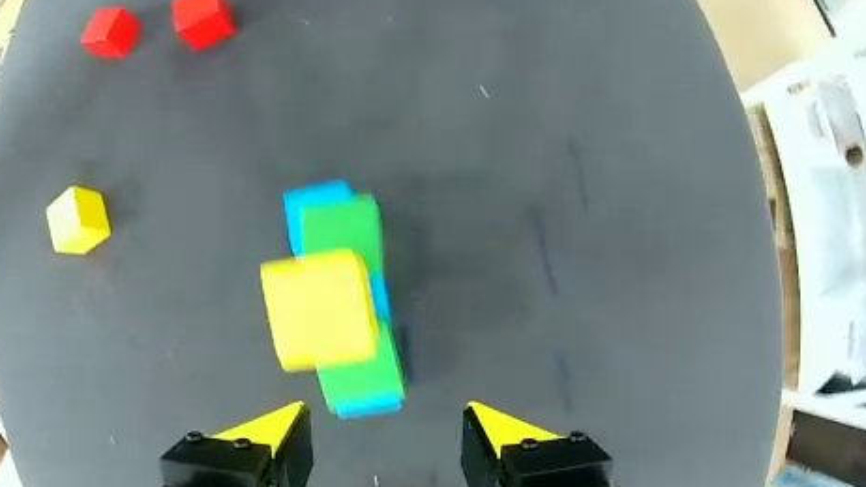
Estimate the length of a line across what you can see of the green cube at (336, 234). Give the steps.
True size ≈ 3.0 cm
Edges: (302, 234), (381, 234)
Apparent size = 381 − 302 = 79 px
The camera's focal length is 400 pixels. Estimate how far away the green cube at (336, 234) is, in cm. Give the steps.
Depth = focal length × true size / apparent size = 400 × 3.0 / 79 = 15.2 cm
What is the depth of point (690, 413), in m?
0.199
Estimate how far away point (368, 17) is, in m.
0.210
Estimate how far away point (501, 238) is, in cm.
20.5
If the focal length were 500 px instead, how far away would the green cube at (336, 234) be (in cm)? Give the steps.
Depth = focal length × true size / apparent size = 500 × 3.0 / 79 = 19.0 cm
